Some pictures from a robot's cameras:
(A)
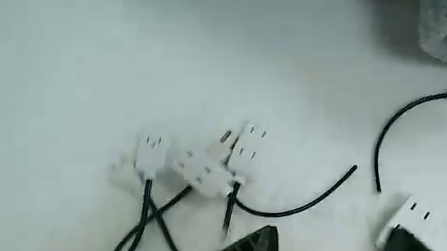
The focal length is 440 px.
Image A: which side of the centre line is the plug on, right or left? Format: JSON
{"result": "left"}
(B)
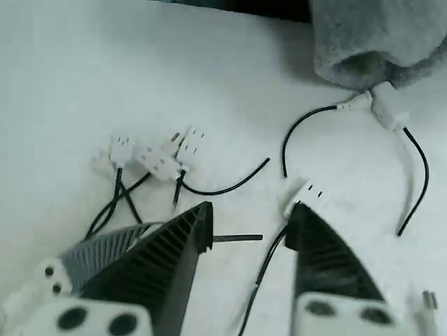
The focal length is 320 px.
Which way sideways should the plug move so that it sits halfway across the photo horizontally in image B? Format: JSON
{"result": "right"}
